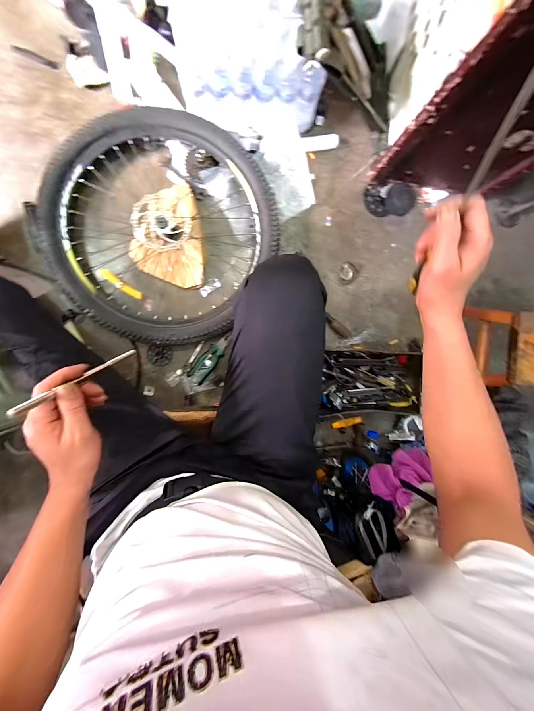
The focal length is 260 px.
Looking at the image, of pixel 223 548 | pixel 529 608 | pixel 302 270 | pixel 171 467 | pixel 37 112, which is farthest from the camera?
pixel 37 112

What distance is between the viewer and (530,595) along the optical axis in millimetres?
203

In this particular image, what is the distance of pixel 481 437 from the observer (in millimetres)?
310

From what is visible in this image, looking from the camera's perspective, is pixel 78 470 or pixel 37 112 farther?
pixel 37 112

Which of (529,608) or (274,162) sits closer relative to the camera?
(529,608)

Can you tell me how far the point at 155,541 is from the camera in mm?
290

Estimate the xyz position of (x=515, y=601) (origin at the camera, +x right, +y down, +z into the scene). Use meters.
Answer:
(0.194, 0.193, 0.200)

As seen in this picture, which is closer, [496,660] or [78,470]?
[496,660]

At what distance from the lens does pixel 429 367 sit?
0.35m

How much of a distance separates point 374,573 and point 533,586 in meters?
0.43

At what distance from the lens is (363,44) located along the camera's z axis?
768 millimetres

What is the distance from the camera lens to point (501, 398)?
2.963ft

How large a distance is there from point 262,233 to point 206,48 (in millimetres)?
420

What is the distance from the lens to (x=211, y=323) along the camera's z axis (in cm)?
75.5

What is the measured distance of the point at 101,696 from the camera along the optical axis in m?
0.16

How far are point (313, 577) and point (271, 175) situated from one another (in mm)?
964

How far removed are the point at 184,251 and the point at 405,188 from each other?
2.467 feet

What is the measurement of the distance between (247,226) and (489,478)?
785mm

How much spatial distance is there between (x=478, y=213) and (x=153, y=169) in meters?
0.85

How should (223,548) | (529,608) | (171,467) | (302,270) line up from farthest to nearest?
(171,467) > (302,270) > (223,548) > (529,608)

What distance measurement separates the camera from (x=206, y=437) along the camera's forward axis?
0.48 metres

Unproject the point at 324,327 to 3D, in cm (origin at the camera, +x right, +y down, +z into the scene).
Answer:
(8.9, -4.4, 39.8)

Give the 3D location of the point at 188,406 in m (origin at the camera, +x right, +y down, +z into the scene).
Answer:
(-0.255, 0.168, 0.836)
